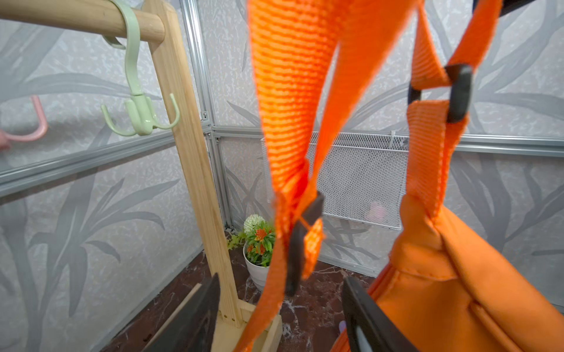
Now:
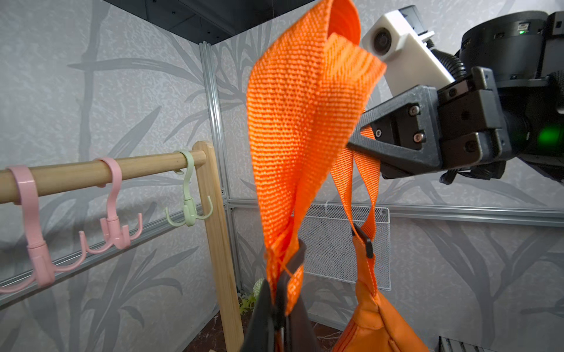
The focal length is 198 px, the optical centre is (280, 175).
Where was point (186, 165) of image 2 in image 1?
[124, 30]
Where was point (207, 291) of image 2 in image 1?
[193, 226]
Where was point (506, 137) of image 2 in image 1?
moved
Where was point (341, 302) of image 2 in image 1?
[337, 240]
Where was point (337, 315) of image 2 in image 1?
[331, 251]
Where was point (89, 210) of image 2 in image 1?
[4, 117]
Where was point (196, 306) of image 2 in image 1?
[182, 241]
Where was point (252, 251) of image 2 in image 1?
[243, 187]
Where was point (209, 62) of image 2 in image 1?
out of view
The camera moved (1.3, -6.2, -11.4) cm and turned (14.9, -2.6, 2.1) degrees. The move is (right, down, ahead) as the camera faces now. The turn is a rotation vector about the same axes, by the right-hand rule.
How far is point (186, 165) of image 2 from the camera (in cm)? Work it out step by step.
Match in image 1: (124, 30)
Lens distortion: small, but non-square pixels can throw off triangulation
Depth ~ 35.5 cm
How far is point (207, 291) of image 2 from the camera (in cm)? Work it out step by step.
Match in image 1: (193, 226)
Lens distortion: small, but non-square pixels can throw off triangulation
Depth ~ 76.0 cm
